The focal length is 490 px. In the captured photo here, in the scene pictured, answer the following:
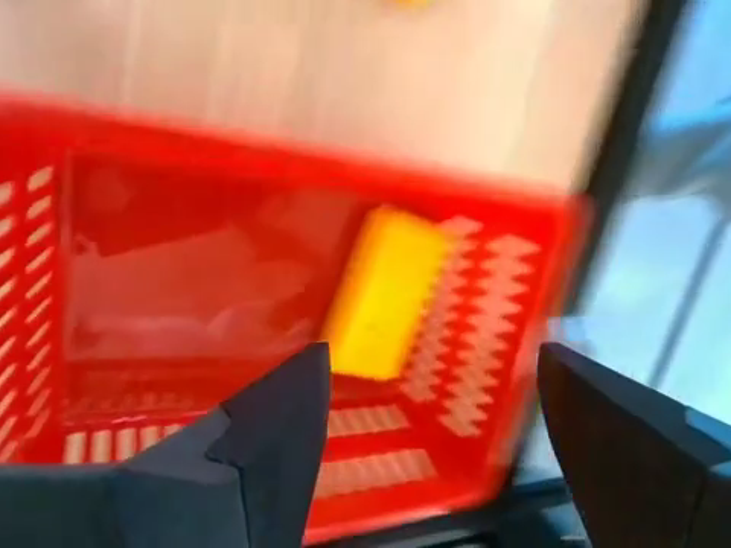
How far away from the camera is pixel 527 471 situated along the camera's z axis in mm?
252

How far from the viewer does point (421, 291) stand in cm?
18.7

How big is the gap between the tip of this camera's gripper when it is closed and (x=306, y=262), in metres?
0.09

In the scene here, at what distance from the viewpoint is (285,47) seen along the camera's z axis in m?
0.16

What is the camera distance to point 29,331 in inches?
5.27

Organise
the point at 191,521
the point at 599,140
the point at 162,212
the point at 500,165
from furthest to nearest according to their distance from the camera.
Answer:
the point at 599,140
the point at 500,165
the point at 162,212
the point at 191,521

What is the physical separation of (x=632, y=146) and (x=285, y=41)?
20.3cm

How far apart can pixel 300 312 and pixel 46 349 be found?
8.3 centimetres

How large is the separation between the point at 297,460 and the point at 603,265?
0.27 metres

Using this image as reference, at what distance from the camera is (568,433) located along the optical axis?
0.08 m

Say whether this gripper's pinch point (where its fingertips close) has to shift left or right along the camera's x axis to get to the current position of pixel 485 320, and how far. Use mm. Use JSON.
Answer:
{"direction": "right", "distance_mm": 31}

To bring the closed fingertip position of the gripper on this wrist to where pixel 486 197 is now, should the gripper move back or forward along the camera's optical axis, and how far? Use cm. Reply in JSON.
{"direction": "forward", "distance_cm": 4.6}

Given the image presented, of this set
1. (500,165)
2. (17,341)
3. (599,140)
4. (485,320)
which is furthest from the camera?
(599,140)

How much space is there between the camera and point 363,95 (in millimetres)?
180

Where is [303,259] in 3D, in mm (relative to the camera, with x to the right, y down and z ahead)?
(-23, -5, 187)

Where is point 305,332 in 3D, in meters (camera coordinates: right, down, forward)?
(-0.024, 0.023, 0.197)

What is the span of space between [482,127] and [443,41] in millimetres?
40

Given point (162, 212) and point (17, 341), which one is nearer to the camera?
point (17, 341)

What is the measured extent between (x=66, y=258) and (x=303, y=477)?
11.2 centimetres

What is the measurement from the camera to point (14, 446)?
0.13 metres

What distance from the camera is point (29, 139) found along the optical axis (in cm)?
10.7

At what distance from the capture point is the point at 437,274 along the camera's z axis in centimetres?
18.8

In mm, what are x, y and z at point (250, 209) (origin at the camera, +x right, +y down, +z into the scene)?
(-40, -22, 173)

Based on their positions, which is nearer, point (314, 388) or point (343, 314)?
point (314, 388)

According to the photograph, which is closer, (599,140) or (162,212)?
(162,212)

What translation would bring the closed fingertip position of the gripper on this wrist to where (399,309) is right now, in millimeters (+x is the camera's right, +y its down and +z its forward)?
(-1, -7, 77)

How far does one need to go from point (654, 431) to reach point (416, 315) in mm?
130
